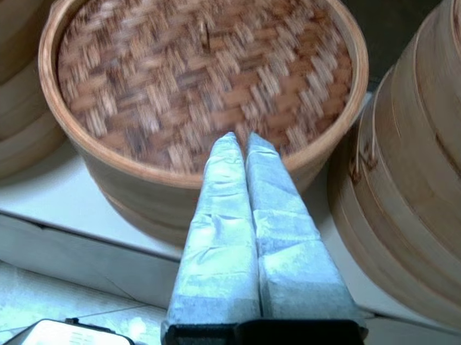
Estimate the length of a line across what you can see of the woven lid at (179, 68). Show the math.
Actual span ≈ 24.4 cm
Edges: (62, 92), (341, 36)
Apparent span = √((341 − 62)² + (92 − 36)²) = 285 px
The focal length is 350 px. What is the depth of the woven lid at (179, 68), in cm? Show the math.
Depth = focal length × actual span ÷ apparent span = 350 × 24.4 ÷ 285 = 30.0 cm
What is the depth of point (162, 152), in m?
0.251
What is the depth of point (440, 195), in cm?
23.9
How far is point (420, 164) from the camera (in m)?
0.248
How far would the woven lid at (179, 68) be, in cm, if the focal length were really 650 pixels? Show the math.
Depth = focal length × actual span ÷ apparent span = 650 × 24.4 ÷ 285 = 55.6 cm
